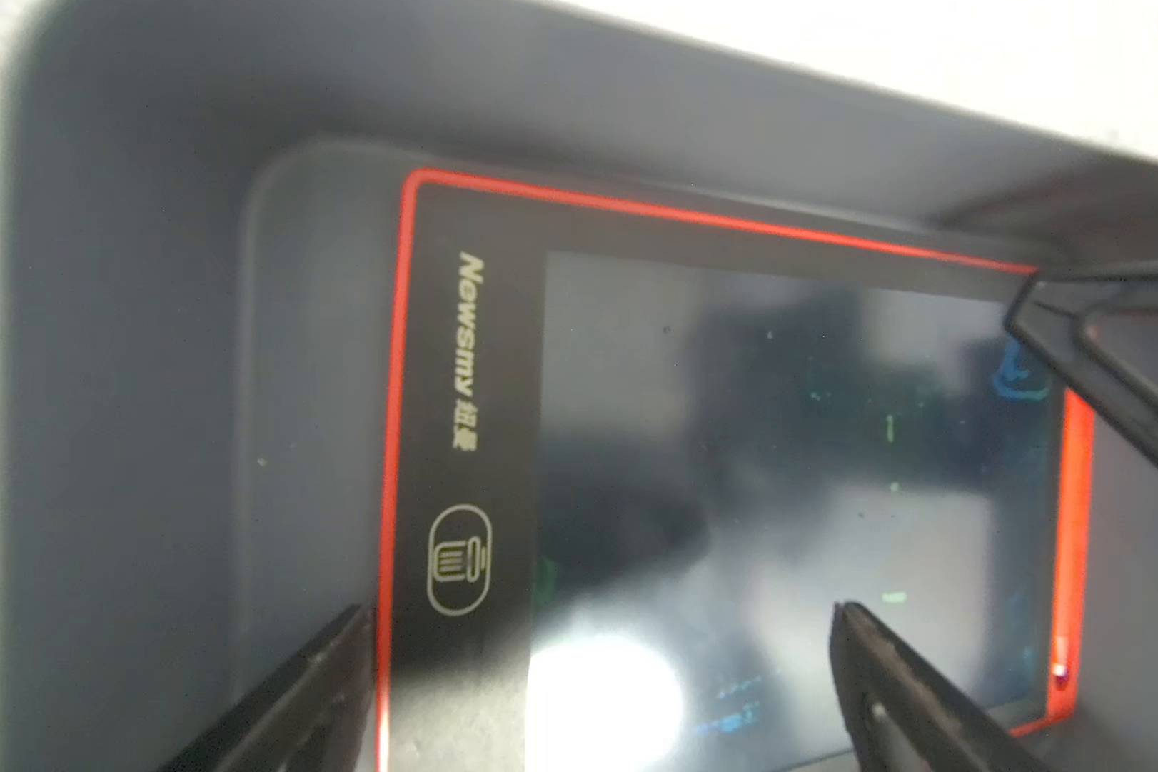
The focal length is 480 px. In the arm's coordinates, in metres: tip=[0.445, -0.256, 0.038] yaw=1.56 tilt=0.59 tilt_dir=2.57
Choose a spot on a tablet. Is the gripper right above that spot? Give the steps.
Tablet: pixel (724, 422)
Spot straight below the gripper: (569, 565)
Gap right in the image ~ 0.044 m
Gap up in the image ~ 0.032 m
Image right, in the arm's axes = (cos(yaw), sin(yaw)) = (cos(1.56), sin(1.56)) = (0.011, 1.000)
Image up, in the arm's axes = (-sin(yaw), cos(yaw)) = (-1.000, 0.011)
Move = gap right * image right + gap up * image up = 0.044 * (0.011, 1.000) + 0.032 * (-1.000, 0.011) = (-0.032, 0.044) m
Goal = tip + move = (0.445, -0.256) + (-0.032, 0.044) = (0.413, -0.212) m
Distance to move = sqrt((-0.032)**2 + 0.044**2) = 0.054 m
Lined up (within 0.02 m)? 0.054 >= 0.02, so no
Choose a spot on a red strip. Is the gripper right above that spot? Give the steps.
Red strip: pixel (1071, 555)
Spot straight below the gripper: (569, 565)
Gap right in the image ~ 0.186 m
Gap up in the image ~ -0.018 m (measured parallel to the ground, though from here the point appears above the landing spot)
Image right, in the arm's axes = (cos(yaw), sin(yaw)) = (cos(1.56), sin(1.56)) = (0.011, 1.000)
Image up, in the arm's axes = (-sin(yaw), cos(yaw)) = (-1.000, 0.011)
Move = gap right * image right + gap up * image up = 0.186 * (0.011, 1.000) + (-0.018) * (-1.000, 0.011) = (0.020, 0.186) m
Goal = tip + move = (0.445, -0.256) + (0.020, 0.186) = (0.465, -0.070) m
Distance to move = sqrt(0.020**2 + 0.186**2) = 0.187 m
Lined up (within 0.02 m)? 0.187 >= 0.02, so no
